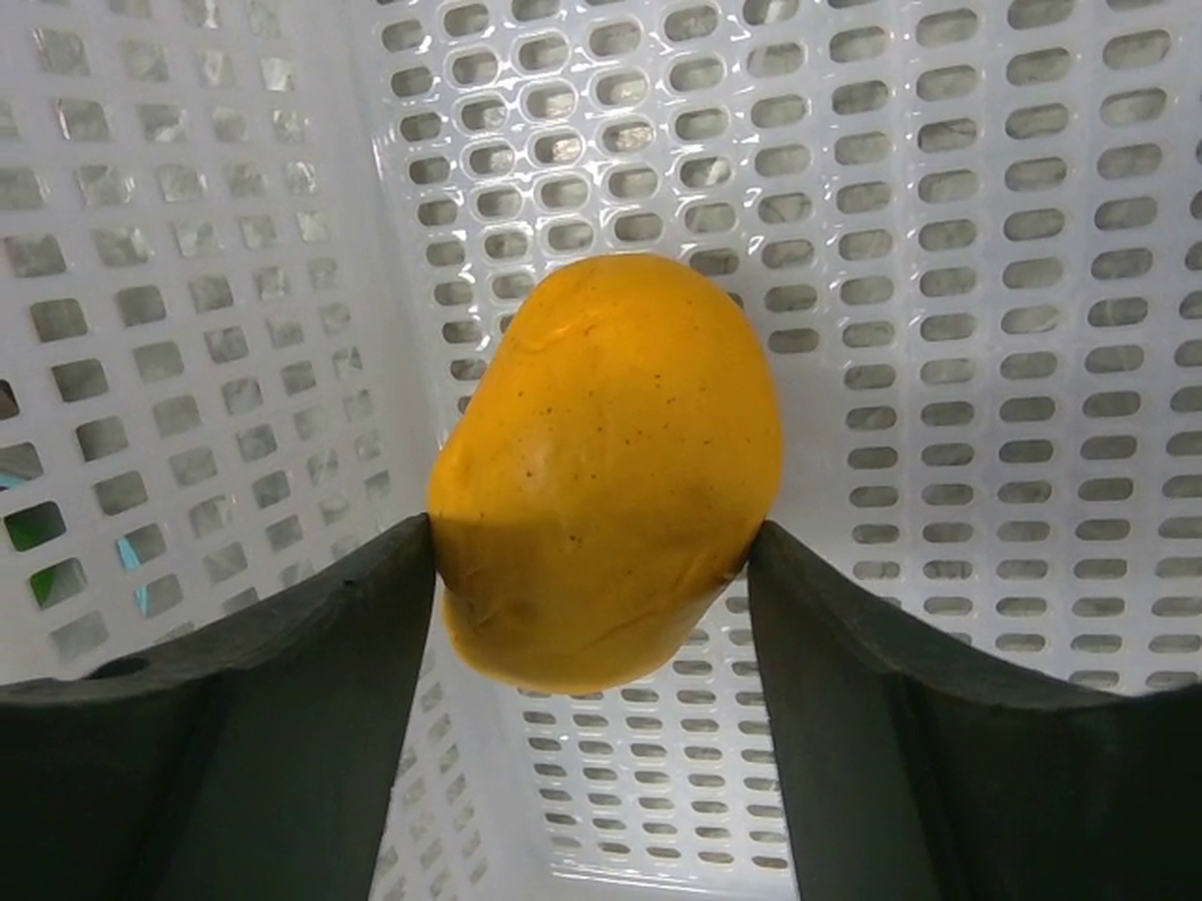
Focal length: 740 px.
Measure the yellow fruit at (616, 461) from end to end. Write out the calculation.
True span ≈ 8.3 cm
Opposite edges: (499, 678), (713, 284)
Span in the image = √((713 − 499)² + (678 − 284)²) = 448 px
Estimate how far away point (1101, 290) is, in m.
0.144
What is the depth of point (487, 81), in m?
0.160
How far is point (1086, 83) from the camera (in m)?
0.134
